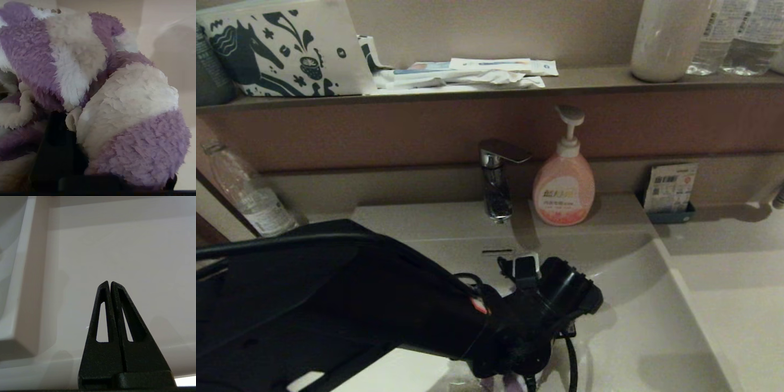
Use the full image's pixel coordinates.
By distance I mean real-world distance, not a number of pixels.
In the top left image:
<question>Between pixel x=174, y=35 and pixel x=178, y=22, how far is it?</question>
<answer>1.2 centimeters</answer>
<question>How far into the scene is pixel x=174, y=35, counting from the camera?</question>
<answer>16.6 centimeters</answer>
<question>What depth does the camera see pixel x=187, y=59 at?</question>
<answer>16.8 centimeters</answer>
<question>please estimate depth for pixel x=195, y=82</question>
<answer>16.9 centimeters</answer>
<question>How far away from the viewer does pixel x=194, y=119 sit?</question>
<answer>17.1 centimeters</answer>
<question>For this image, determine the depth of pixel x=178, y=22.</question>
<answer>16.6 centimeters</answer>
<question>Does the gap between the lens and pixel x=173, y=59 exceed 40 centimeters? True or false?</question>
<answer>false</answer>
